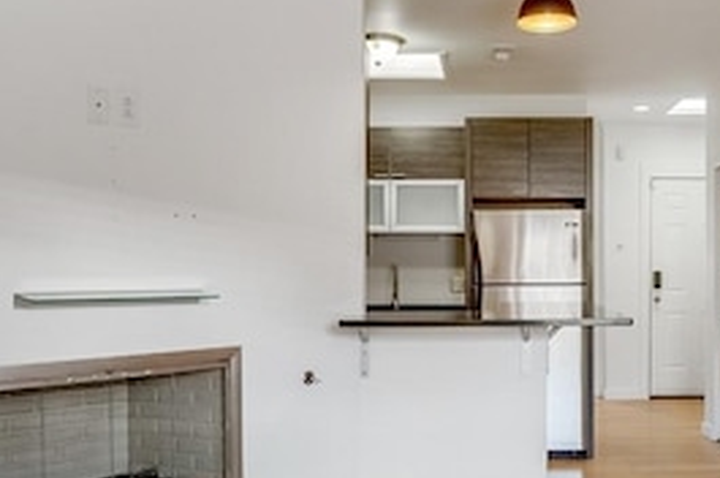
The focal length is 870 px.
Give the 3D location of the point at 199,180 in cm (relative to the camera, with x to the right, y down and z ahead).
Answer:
(-53, -19, 302)

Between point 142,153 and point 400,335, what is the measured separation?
118cm

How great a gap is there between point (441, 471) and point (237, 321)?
102cm

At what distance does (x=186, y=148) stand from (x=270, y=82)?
1.38ft

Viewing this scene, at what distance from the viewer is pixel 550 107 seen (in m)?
6.12

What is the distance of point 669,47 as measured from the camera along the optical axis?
190 inches

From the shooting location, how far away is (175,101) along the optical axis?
299 centimetres

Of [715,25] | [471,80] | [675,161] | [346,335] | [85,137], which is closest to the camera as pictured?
[85,137]

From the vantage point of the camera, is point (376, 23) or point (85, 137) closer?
point (85, 137)

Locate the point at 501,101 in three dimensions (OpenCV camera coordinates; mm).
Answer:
(1024, -973, 6145)

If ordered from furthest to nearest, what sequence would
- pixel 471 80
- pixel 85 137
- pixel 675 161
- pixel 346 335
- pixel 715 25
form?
pixel 675 161, pixel 471 80, pixel 715 25, pixel 346 335, pixel 85 137

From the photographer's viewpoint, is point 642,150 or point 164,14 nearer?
point 164,14

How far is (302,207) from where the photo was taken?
3.27 m

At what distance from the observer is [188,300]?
9.70ft

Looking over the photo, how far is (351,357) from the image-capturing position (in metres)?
3.38

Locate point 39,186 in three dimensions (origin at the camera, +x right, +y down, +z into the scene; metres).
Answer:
(-0.93, -0.15, 2.69)

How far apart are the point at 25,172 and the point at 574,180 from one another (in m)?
3.96

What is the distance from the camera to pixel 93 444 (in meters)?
2.86

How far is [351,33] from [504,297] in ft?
9.08

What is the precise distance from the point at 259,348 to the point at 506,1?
2050mm

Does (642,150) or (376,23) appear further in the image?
(642,150)

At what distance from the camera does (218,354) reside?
9.94ft

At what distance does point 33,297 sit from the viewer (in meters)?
2.63
